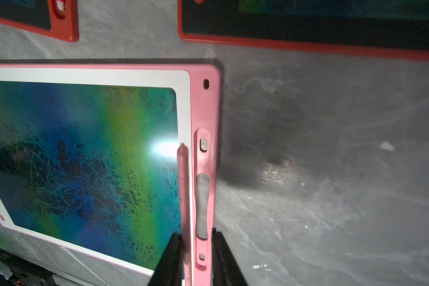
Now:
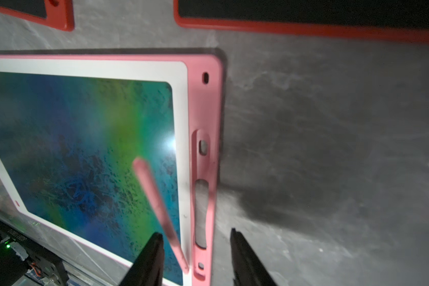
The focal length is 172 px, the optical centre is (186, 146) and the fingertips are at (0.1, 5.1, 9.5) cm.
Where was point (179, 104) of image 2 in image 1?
[182, 107]
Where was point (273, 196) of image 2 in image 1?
[265, 183]
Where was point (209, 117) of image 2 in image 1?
[209, 118]
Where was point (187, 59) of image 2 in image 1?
[190, 68]
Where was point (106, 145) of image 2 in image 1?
[110, 148]
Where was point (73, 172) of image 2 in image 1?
[72, 177]
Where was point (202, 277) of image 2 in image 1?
[203, 268]
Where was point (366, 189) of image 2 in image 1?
[338, 170]
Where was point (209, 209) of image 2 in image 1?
[210, 201]
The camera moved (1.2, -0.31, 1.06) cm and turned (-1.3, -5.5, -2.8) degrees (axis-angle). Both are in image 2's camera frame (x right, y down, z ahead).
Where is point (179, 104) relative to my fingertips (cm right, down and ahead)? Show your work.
Match in image 1: (182, 107)
Lens distortion: small
With the camera's turn undone = (182, 107) rotated by (1.3, 5.5, 2.8) degrees = (201, 103)
Disparity in x = 201 - 179 = 22 px
Pixels from centre = 201 - 186 = 15 px
Depth = (focal length · move right - pixels from centre · move ahead) / disparity = (172 · 1.2 - 15 · 1.06) / 22 = (206.4 - 15.9) / 22 = 190.5 / 22 = 8.7 cm
Right of the camera = (x - centre x) · depth / focal length = (179 - 186) · 8.7 / 172 = -0.4 cm
Down from the camera = (y - centre y) · depth / focal length = (104 - 146) · 8.7 / 172 = -2.1 cm
Offset = (right, down, depth) - fingertips = (-0.4, -2.1, 8.7) - (0.1, 5.1, 9.5) = (-0.5, -7.2, -0.8) cm
Between the fingers? no
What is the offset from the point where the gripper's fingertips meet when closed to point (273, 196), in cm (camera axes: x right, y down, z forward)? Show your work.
Match in image 1: (265, 183)
Lens distortion: small
With the camera's turn undone = (265, 183) rotated by (1.3, 5.5, 2.8) degrees = (284, 185)
Disparity in x = 284 - 273 = 11 px
Pixels from centre = 284 - 186 = 98 px
Depth = (focal length · move right - pixels from centre · move ahead) / disparity = (172 · 1.2 - 98 · 1.06) / 11 = (206.4 - 103.88) / 11 = 102.52 / 11 = 9.3 cm
Right of the camera ≈ 4.7 cm
Down from the camera ≈ 2.5 cm
Offset = (right, down, depth) - fingertips = (4.7, 2.5, 9.3) - (0.1, 5.1, 9.5) = (4.6, -2.6, -0.2) cm
Between the fingers? no
